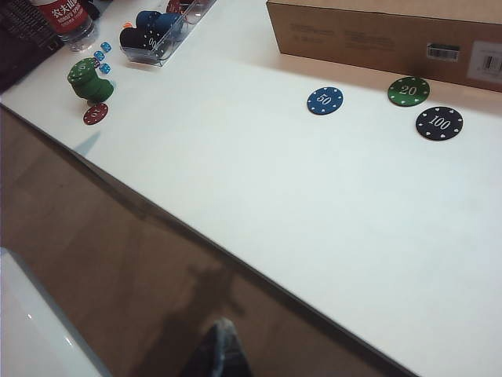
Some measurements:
[request] A cursor meant for the blue chip at pixel (325, 100) was placed on the green chip at pixel (409, 91) by mistake. Which direction, as seen in this photo, corrects it: right or left? Format: JSON
[reply] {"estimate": "left"}
[request] Compared with the left side of the image, does the right side show less or more of the rectangular box at pixel (393, 35)? Format: JSON
[reply] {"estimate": "more"}
[request] Would lifting the rectangular box at pixel (393, 35) straight up in the picture leave it on the left side of the image? Format: JSON
[reply] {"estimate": "no"}
[request] If your gaze crosses the photo side to side and lands on the blue chip at pixel (325, 100) earlier than the green chip at pixel (409, 91), which edge is it heading toward, right or left? Format: JSON
[reply] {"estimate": "right"}
